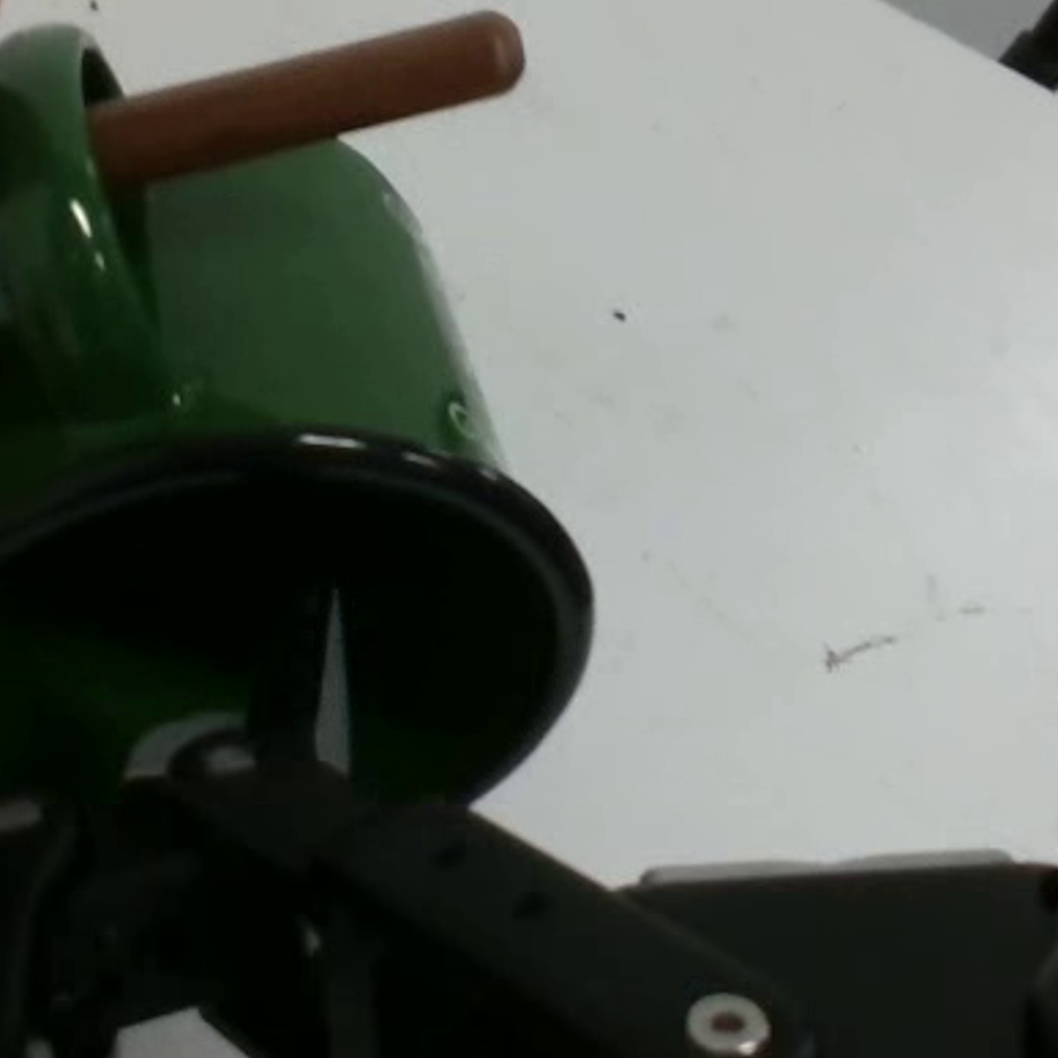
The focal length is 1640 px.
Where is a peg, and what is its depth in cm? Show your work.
Location: (314, 85)
Endpoints: (98, 150), (522, 47)
Apparent span = sqrt((522 - 98)**2 + (150 - 47)**2) = 436 px
Physical span ~ 4.7 cm
Distance from the camera = focal length * physical span / apparent span = 1640 * 4.7 / 436 = 17.7 cm
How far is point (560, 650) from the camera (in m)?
0.214
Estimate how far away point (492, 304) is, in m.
0.407
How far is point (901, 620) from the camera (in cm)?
38.4
